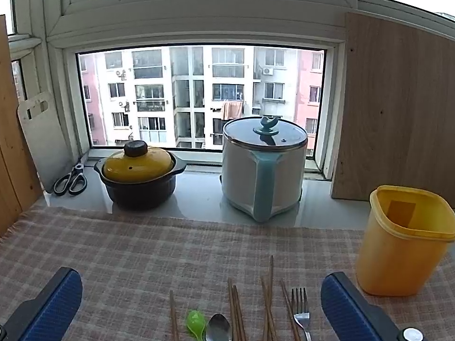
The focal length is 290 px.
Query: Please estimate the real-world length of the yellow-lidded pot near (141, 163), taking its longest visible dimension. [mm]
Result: about 143 mm
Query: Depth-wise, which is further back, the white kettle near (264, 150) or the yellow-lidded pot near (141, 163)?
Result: the yellow-lidded pot
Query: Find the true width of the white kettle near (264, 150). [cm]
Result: about 15.9 cm
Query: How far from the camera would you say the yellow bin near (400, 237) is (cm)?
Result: about 29.8 cm
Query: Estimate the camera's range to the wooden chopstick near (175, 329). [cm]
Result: about 35.2 cm
